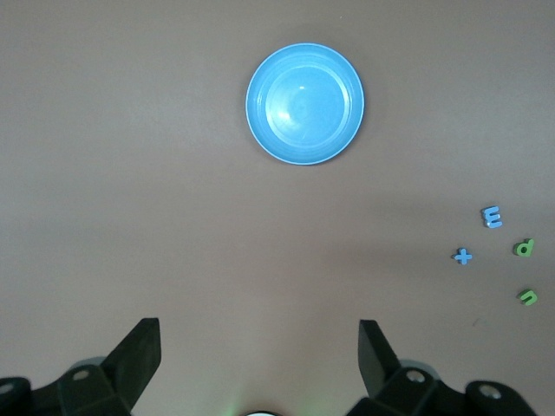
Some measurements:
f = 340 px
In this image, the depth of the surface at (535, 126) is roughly 559 mm.
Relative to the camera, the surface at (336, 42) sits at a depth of 566 mm.
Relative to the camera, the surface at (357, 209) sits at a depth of 609 mm.
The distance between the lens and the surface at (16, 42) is 616 mm.
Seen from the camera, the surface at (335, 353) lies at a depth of 659 mm.
